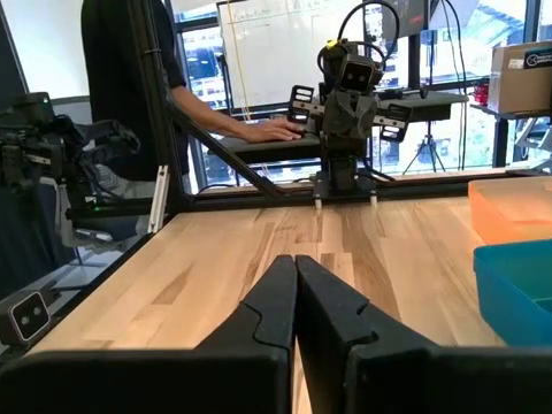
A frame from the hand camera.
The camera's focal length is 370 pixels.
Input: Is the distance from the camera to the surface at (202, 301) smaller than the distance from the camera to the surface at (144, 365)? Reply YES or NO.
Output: NO
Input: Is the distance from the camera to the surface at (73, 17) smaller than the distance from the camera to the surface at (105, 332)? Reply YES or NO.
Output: NO
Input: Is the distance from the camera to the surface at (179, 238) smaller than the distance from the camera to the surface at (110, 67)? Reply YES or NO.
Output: YES
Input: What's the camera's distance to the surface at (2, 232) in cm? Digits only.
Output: 220.9
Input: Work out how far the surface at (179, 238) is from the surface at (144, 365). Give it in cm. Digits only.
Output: 65.8
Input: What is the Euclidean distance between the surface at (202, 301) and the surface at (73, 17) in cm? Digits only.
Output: 298.3
